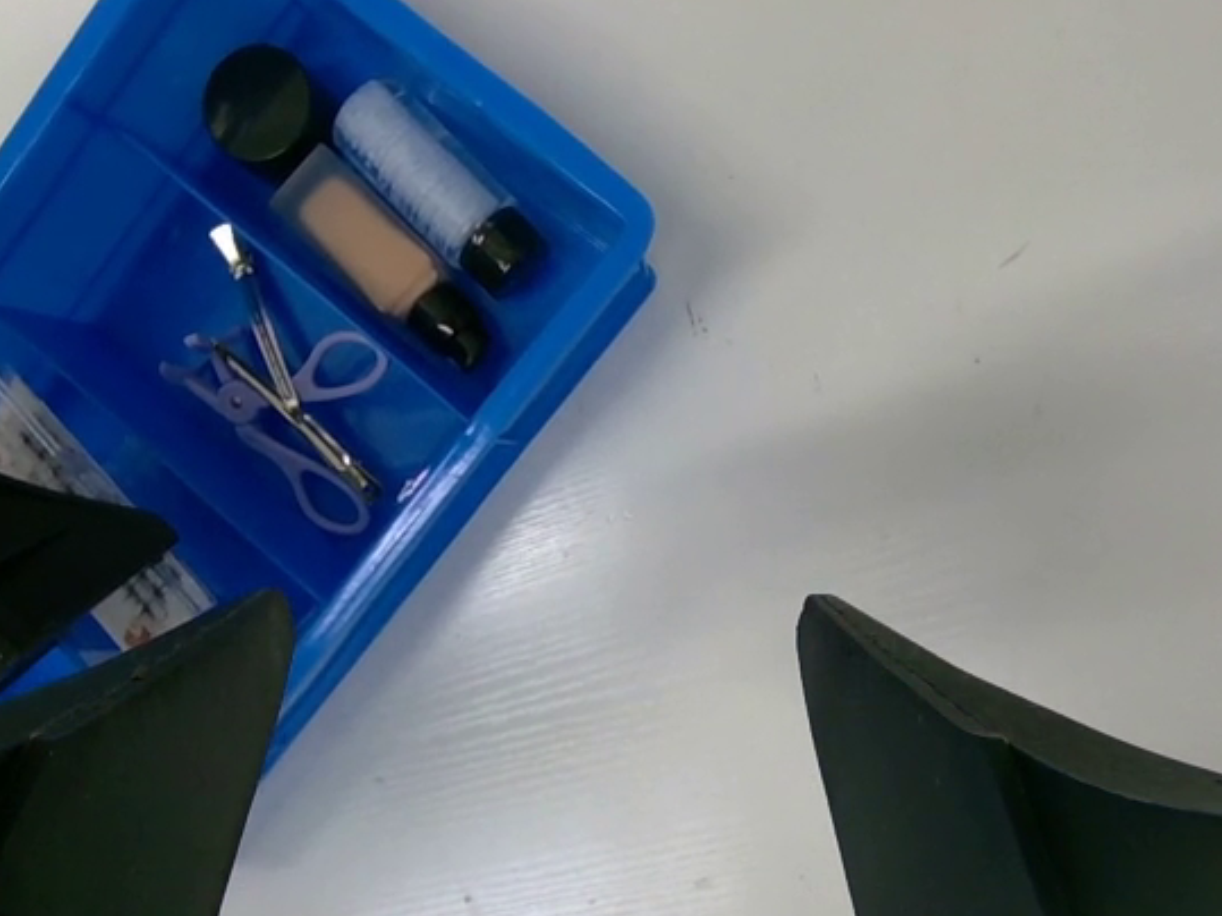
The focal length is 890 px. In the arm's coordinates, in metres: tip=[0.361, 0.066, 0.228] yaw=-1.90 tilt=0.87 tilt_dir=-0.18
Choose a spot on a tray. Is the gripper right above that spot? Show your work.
Tray: at (576, 189)
Where the gripper would land: (656, 541)
Offset right in the image ≈ -0.017 m
Offset up in the image ≈ 0.115 m
Image right, in the arm's axes = (cos(yaw), sin(yaw)) = (cos(-1.90), sin(-1.90)) = (-0.323, -0.946)
Image up, in the arm's axes = (-sin(yaw), cos(yaw)) = (0.946, -0.323)
Move = offset right · image right + offset up · image up = -0.017 · (-0.323, -0.946) + 0.115 · (0.946, -0.323) = (0.114, -0.021) m
Target = tip + move = (0.361, 0.066) + (0.114, -0.021) = (0.475, 0.045) m
Distance to move = √(0.114² + (-0.021)²) = 0.116 m
Lined up (within 0.02 m)? 0.116 ≥ 0.02, so no
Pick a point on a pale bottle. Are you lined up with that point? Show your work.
Pale bottle: at (425, 177)
Where the gripper would land: (656, 541)
Offset right in the image ≈ -0.081 m
Offset up in the image ≈ 0.135 m
Image right, in the arm's axes = (cos(yaw), sin(yaw)) = (cos(-1.90), sin(-1.90)) = (-0.323, -0.946)
Image up, in the arm's axes = (-sin(yaw), cos(yaw)) = (0.946, -0.323)
Move = offset right · image right + offset up · image up = -0.081 · (-0.323, -0.946) + 0.135 · (0.946, -0.323) = (0.154, 0.033) m
Target = tip + move = (0.361, 0.066) + (0.154, 0.033) = (0.515, 0.099) m
Distance to move = √(0.154² + 0.033²) = 0.157 m
Lined up (within 0.02 m)? 0.157 ≥ 0.02, so no
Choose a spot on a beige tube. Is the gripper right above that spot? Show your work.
Beige tube: at (375, 255)
Where the gripper would land: (656, 541)
Offset right in the image ≈ -0.102 m
Offset up in the image ≈ 0.109 m
Image right, in the arm's axes = (cos(yaw), sin(yaw)) = (cos(-1.90), sin(-1.90)) = (-0.323, -0.946)
Image up, in the arm's axes = (-sin(yaw), cos(yaw)) = (0.946, -0.323)
Move = offset right · image right + offset up · image up = -0.102 · (-0.323, -0.946) + 0.109 · (0.946, -0.323) = (0.136, 0.061) m
Target = tip + move = (0.361, 0.066) + (0.136, 0.061) = (0.497, 0.127) m
Distance to move = √(0.136² + 0.061²) = 0.149 m
Lined up (within 0.02 m)? 0.149 ≥ 0.02, so no
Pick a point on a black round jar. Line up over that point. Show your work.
Black round jar: at (255, 103)
Where the gripper would land: (656, 541)
Offset right in the image ≈ -0.148 m
Offset up in the image ≈ 0.168 m
Image right, in the arm's axes = (cos(yaw), sin(yaw)) = (cos(-1.90), sin(-1.90)) = (-0.323, -0.946)
Image up, in the arm's axes = (-sin(yaw), cos(yaw)) = (0.946, -0.323)
Move = offset right · image right + offset up · image up = -0.148 · (-0.323, -0.946) + 0.168 · (0.946, -0.323) = (0.207, 0.086) m
Target = tip + move = (0.361, 0.066) + (0.207, 0.086) = (0.568, 0.152) m
Distance to move = √(0.207² + 0.086²) = 0.224 m
Lined up before the move (within 0.02 m)? 0.224 ≥ 0.02, so no
